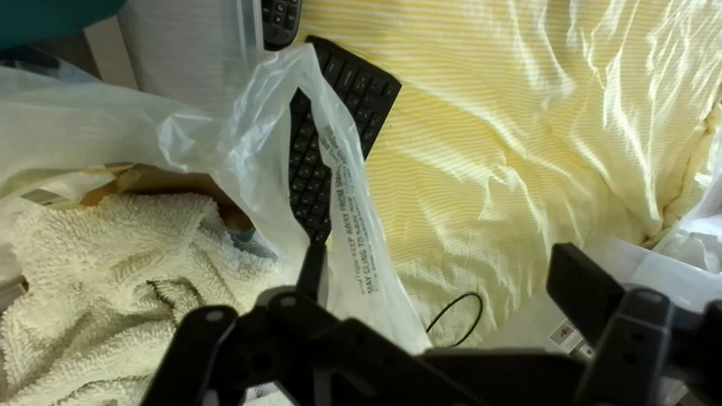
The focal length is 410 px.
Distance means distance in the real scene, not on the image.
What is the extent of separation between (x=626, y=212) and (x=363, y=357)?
987 millimetres

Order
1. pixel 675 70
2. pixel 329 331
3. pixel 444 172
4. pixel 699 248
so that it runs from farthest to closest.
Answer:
pixel 699 248
pixel 675 70
pixel 444 172
pixel 329 331

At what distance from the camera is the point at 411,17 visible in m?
0.456

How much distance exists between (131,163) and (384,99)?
0.352 meters

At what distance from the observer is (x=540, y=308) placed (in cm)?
88.9

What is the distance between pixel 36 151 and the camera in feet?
0.510

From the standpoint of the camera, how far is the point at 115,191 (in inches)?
7.26

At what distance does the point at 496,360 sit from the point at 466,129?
0.530 m

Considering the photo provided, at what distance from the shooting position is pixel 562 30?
1.868 feet

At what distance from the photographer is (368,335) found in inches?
3.63

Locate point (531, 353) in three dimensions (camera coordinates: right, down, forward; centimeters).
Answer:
(3.9, 3.4, 9.6)

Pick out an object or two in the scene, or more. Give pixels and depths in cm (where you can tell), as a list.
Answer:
- cream towel (113,294): 18.8 cm
- printed bag handle (352,225)

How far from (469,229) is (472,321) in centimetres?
23.2

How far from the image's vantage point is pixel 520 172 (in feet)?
2.298

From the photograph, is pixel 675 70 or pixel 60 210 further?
pixel 675 70

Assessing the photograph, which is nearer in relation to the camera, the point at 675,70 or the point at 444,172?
the point at 444,172

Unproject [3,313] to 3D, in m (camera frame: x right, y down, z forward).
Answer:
(-0.139, 0.041, 0.159)

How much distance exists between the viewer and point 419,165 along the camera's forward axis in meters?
0.599
